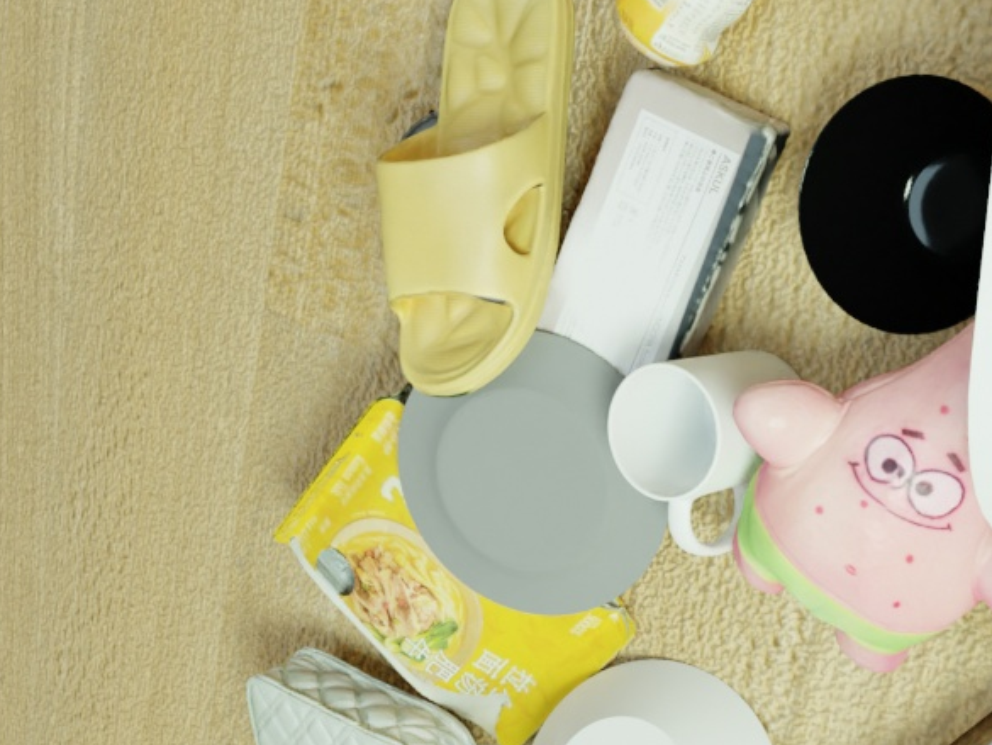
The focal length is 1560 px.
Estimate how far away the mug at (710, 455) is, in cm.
85.7
